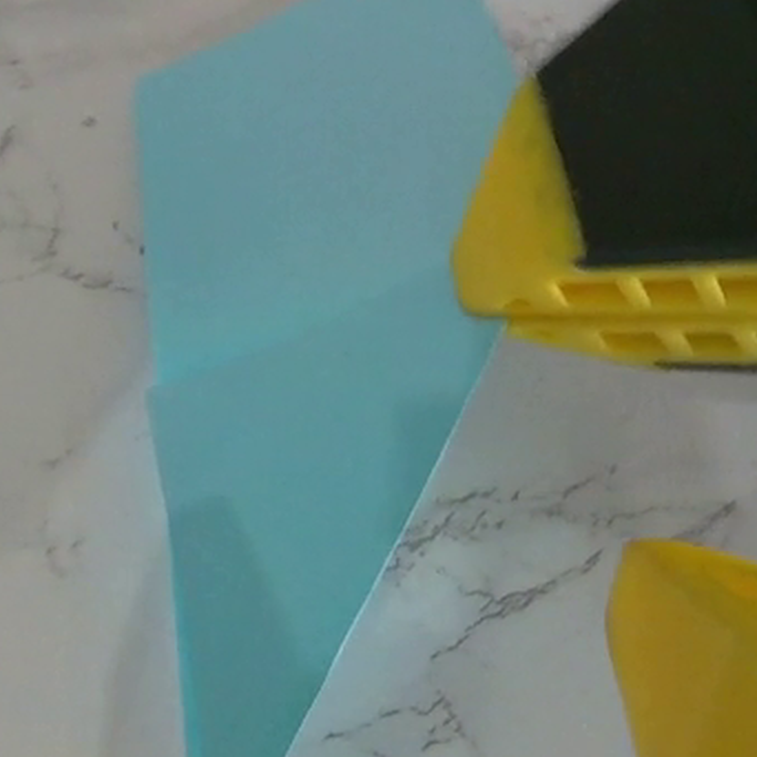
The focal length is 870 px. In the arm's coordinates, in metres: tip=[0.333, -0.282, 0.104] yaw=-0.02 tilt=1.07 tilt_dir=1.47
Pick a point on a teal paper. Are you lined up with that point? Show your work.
Teal paper: pixel (313, 151)
Spot straight below the gripper: (224, 694)
Gap right in the picture ≈ 0.016 m
Gap up in the picture ≈ 0.137 m
Picture right, in the arm's axes = (cos(yaw), sin(yaw)) = (cos(-0.02), sin(-0.02)) = (1.000, -0.020)
Picture up, in the arm's axes = (-sin(yaw), cos(yaw)) = (0.020, 1.000)
Move = gap right · picture right + gap up · picture up = 0.016 · (1.000, -0.020) + 0.137 · (0.020, 1.000) = (0.019, 0.137) m
Goal = tip + move = (0.333, -0.282) + (0.019, 0.137) = (0.352, -0.145) m
Distance to move = √(0.019² + 0.137²) = 0.138 m
Lined up (within 0.02 m)? 0.138 ≥ 0.02, so no
